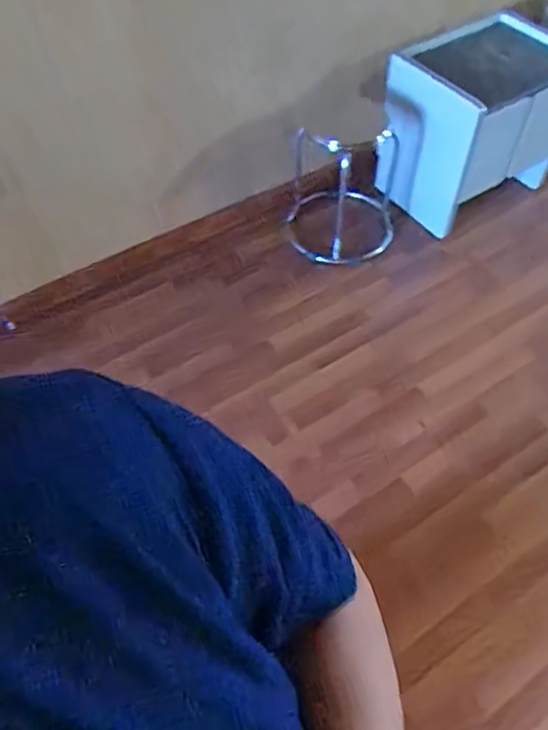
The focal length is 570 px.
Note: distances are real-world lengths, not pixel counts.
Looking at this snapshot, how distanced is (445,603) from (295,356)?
0.79 meters

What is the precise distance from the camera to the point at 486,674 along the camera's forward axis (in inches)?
47.61

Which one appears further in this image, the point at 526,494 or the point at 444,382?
the point at 444,382

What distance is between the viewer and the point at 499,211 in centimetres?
200.2

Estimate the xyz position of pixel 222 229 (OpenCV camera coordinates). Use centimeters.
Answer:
(-17.1, -44.9, 188.6)

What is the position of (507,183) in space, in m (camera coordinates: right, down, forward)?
(0.831, -0.646, 2.029)

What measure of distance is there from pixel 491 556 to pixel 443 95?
130.8 cm

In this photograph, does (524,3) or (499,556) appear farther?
(524,3)

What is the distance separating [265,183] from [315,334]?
590mm

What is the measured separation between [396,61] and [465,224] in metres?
0.57

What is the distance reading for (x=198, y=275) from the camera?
6.074 ft

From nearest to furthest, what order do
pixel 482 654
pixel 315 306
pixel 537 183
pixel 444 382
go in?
pixel 482 654 → pixel 444 382 → pixel 315 306 → pixel 537 183

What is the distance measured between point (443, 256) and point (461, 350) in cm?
37.8

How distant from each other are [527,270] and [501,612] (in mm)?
1094

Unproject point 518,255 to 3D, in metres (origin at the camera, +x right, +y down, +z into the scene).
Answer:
(0.813, -0.363, 1.892)

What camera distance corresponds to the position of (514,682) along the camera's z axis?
120.3 cm

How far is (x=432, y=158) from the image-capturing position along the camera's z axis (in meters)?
1.83

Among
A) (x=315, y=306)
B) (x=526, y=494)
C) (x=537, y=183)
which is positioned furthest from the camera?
(x=537, y=183)

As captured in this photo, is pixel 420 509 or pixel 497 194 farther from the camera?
pixel 497 194

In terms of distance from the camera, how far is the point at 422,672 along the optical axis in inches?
47.91

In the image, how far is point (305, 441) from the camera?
5.184 feet

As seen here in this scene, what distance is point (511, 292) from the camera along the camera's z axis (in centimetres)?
182.0

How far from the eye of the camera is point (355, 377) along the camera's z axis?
167.6 cm
